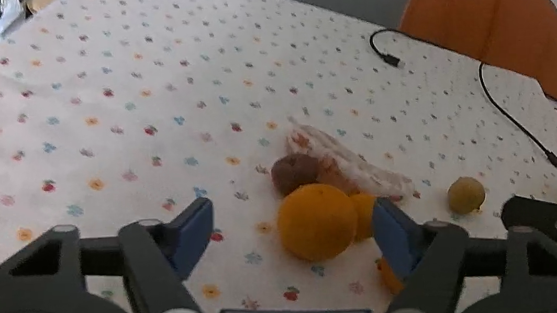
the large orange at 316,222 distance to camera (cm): 17.3
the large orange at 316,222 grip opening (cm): 3.8
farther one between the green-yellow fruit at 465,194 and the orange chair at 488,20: orange chair
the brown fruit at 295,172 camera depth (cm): 21.2
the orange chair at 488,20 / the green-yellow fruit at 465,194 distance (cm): 63.6
